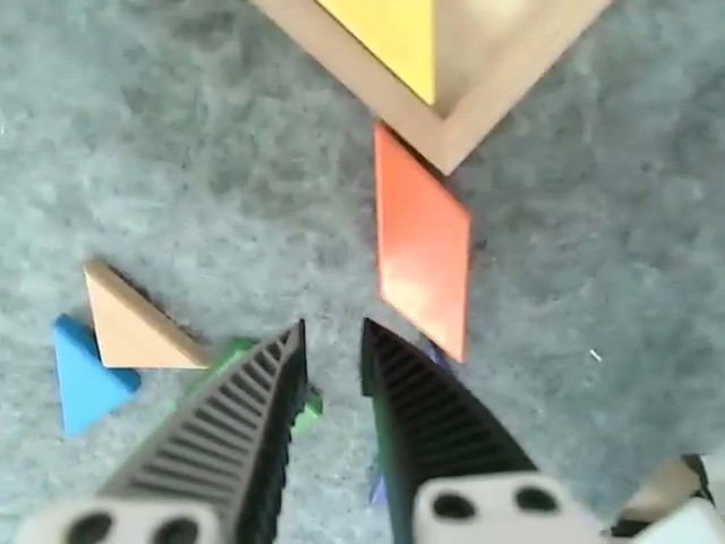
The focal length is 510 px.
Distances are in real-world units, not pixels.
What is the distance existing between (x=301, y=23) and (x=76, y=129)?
7.1 cm

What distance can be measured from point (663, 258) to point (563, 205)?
35 millimetres

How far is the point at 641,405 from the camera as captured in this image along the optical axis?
0.172 m

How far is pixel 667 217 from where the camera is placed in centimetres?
14.8

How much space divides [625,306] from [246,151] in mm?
123

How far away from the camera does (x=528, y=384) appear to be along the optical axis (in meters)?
0.171

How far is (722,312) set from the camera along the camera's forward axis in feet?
0.519

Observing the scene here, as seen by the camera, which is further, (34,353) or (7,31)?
(34,353)

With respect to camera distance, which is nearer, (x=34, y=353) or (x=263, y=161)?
(x=263, y=161)

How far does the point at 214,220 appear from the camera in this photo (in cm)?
15.3

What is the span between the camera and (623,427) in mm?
175

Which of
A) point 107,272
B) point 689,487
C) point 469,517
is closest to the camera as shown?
point 469,517

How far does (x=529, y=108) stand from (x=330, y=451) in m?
0.131

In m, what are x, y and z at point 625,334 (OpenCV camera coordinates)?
(0.084, 0.019, 0.162)

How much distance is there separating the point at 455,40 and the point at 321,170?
49mm

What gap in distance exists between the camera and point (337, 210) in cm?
15.0

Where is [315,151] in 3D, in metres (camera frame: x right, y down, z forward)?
(-0.013, -0.034, 0.144)

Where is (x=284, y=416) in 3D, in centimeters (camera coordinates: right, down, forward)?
(-1.5, 2.9, 10.2)

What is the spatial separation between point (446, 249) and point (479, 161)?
2.6cm

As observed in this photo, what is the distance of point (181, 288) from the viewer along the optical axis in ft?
0.532

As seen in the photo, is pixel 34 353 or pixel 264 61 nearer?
pixel 264 61

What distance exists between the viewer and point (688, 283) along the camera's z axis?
6.11 inches

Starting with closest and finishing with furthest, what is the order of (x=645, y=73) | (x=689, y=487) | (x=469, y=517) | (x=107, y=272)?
(x=469, y=517)
(x=645, y=73)
(x=107, y=272)
(x=689, y=487)
